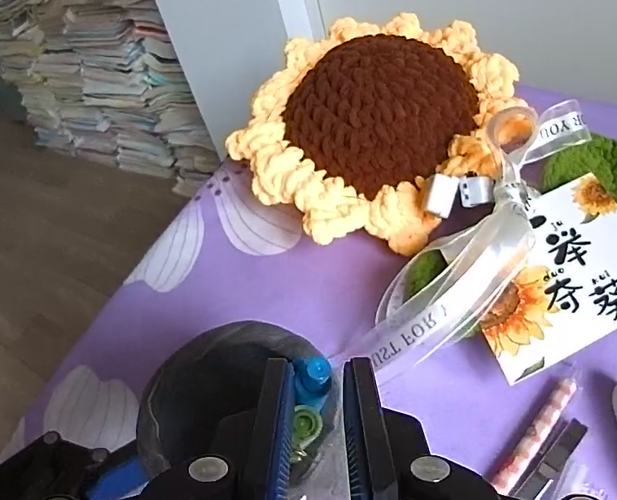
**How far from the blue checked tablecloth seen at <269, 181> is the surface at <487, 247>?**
Not in view.

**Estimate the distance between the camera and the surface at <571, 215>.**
~10.0 in.

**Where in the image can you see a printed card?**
<570, 289>

